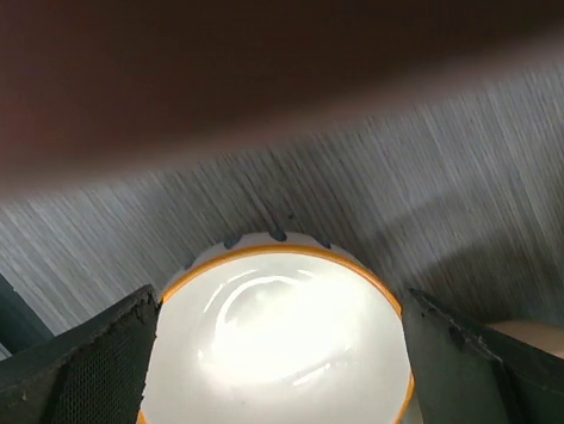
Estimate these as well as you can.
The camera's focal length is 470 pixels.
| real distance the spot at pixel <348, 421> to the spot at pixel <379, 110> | 136 mm |
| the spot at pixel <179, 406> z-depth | 191 mm |
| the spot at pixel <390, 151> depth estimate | 208 mm |
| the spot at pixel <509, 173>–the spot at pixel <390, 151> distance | 59 mm |
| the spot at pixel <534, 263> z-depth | 230 mm |
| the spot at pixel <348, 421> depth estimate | 200 mm |
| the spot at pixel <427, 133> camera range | 207 mm |
